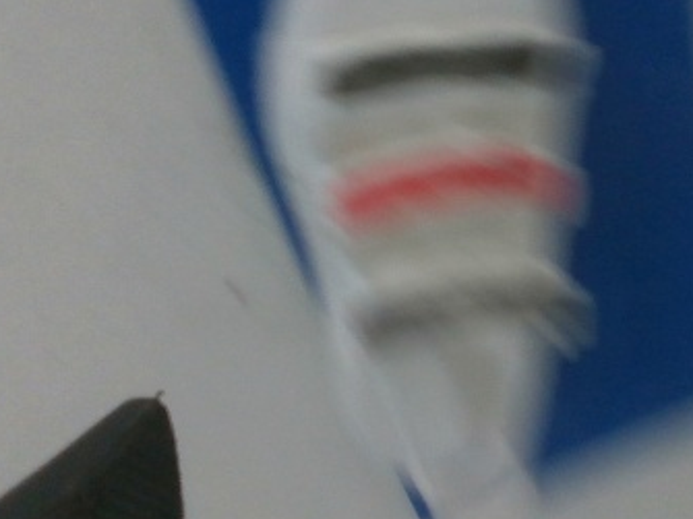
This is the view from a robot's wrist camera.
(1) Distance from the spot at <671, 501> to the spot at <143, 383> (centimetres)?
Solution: 14.6 centimeters.
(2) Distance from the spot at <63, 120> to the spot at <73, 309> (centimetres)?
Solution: 4.3 centimeters.
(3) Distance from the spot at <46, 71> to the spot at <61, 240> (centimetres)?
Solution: 3.7 centimeters.
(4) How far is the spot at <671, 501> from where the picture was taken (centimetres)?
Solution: 25.7 centimeters.
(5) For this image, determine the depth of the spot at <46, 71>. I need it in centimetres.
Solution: 19.4 centimeters.
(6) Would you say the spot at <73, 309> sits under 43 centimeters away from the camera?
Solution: Yes.
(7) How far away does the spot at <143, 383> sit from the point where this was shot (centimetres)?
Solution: 22.4 centimeters.
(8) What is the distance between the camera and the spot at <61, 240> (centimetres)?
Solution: 20.9 centimeters.
